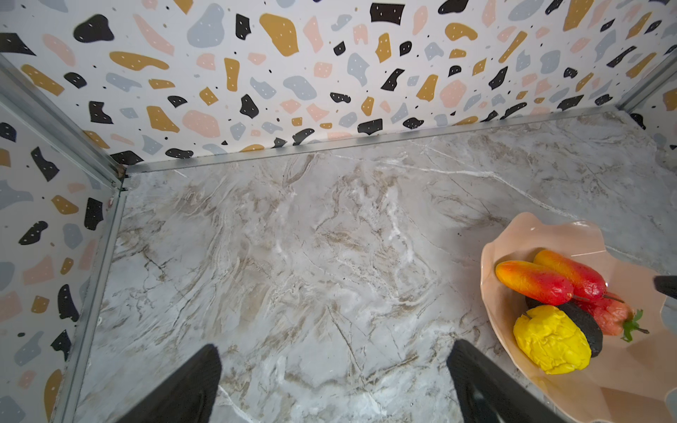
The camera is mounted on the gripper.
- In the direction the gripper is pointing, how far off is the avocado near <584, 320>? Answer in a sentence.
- Along where the gripper points, the separation between its tips and the avocado near <584, 320> is 6.0 in.
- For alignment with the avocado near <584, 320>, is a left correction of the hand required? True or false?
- False
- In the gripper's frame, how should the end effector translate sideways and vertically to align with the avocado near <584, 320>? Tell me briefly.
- It's 12.7 in right and 6.2 in down.
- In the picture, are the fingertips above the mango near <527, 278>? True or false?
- False.
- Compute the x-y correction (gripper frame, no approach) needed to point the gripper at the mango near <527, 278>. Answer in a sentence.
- It's 10.2 in right and 4.6 in down in the gripper's frame.
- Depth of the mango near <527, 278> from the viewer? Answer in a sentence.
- The picture puts the mango near <527, 278> at a depth of 12.4 in.
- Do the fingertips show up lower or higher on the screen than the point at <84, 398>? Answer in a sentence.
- In the picture, the fingertips appear higher than the point at <84, 398>.
